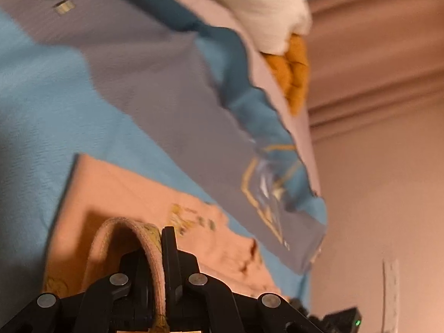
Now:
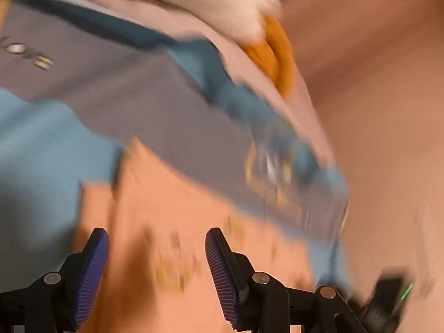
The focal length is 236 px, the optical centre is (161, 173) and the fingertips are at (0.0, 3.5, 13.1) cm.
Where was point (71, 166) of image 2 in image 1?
[67, 130]
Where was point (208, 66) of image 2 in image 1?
[232, 63]
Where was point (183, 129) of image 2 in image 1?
[193, 122]
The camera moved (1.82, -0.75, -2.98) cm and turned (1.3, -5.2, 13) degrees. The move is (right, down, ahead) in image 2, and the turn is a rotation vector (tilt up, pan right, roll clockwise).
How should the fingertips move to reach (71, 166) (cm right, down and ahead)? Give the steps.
In image 1: (67, 130)
Lens distortion: too large to triangulate
Estimated depth ≈ 17.1 cm
Right of the camera ≈ -6.8 cm
Down from the camera ≈ -0.5 cm
From the fingertips = (right, down, depth) − fingertips = (-6.8, -0.5, 17.1) − (0.0, 3.5, 13.1) = (-6.8, -4.0, 4.0) cm
Between the fingers? no
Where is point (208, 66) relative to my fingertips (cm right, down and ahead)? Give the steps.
In image 1: (232, 63)
Lens distortion: large, but it has little effect on this depth
With the camera's turn undone = (232, 63) rotated by (-1.3, 5.2, -13) degrees = (228, 51)
Shift in x = 228 − 208 = 20 px
Pixels from centre = 228 − 161 = 67 px
Depth = (focal length × move right − pixels from centre × move ahead) ÷ shift = (236 × 1.82 − 67 × (-2.98)) ÷ 20 = (429.52 − (-199.66)) ÷ 20 = 629.18 ÷ 20 = 31.5 cm
Right of the camera ≈ 6.9 cm
Down from the camera ≈ -15.6 cm
From the fingertips = (right, down, depth) − fingertips = (6.9, -15.6, 31.5) − (0.0, 3.5, 13.1) = (6.9, -19.1, 18.4) cm
Between the fingers? no
